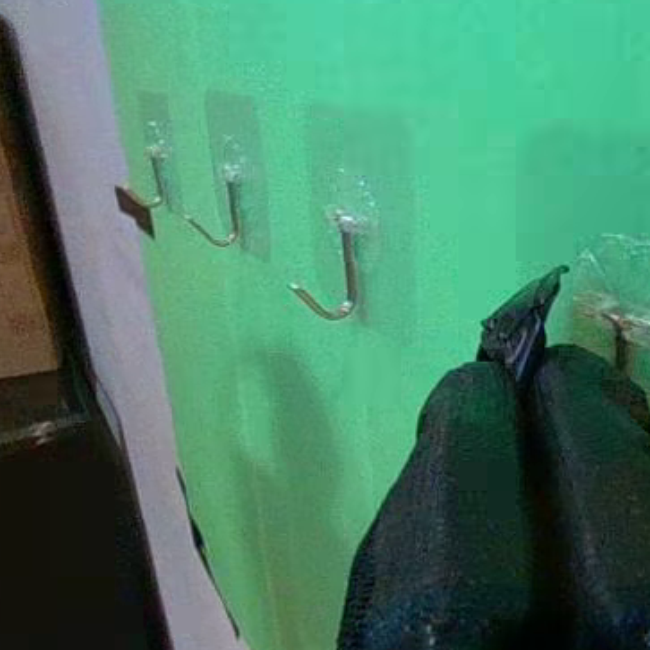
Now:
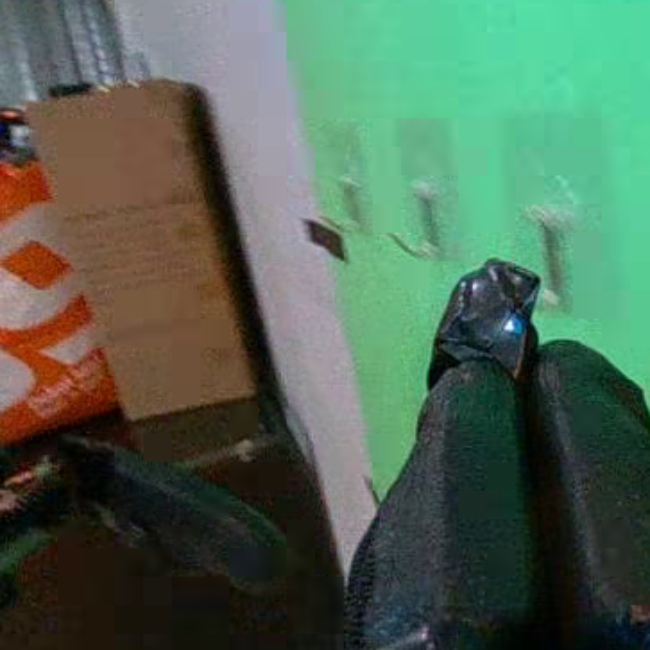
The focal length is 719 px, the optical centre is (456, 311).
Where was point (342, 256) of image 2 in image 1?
[150, 231]
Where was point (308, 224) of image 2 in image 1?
[117, 192]
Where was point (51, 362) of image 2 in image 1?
out of view
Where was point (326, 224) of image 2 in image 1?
[134, 195]
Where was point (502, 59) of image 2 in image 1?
[310, 46]
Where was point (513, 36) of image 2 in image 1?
[321, 22]
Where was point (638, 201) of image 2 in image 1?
[434, 217]
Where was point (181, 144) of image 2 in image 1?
out of view
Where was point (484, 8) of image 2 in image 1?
out of view
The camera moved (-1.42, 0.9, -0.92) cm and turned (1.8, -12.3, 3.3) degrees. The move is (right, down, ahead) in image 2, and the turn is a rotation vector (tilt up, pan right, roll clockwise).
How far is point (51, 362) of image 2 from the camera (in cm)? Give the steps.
Match in image 1: out of view, so can't triangulate
Estimated depth: about 87.4 cm
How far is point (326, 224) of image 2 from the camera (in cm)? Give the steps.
Match in image 1: (134, 195)
Lens distortion: small
Without the rotation = (134, 195) rotated by (-1.8, 12.3, -3.3) degrees = (301, 238)
Shift in x = 301 - 326 = -25 px
Pixels from centre = 301 - 456 = -155 px
Depth = (focal length * move right - pixels from centre * move ahead) / shift = (719 * (-1.42) - (-155) * (-0.92)) / (-25) = (-1020.98 - 142.6) / (-25) = -1163.58 / (-25) = 46.5 cm
